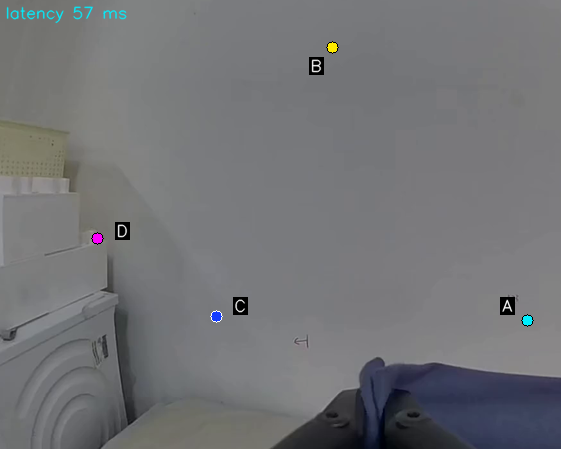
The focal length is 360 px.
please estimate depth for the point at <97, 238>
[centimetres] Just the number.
122.7
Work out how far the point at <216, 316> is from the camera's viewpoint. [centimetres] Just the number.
113.7
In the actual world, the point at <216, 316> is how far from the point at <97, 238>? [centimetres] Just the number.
51.7
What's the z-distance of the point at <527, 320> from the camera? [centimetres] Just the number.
92.3
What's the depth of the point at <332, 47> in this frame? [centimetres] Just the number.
101.3
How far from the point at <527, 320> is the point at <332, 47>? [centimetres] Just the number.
105.1
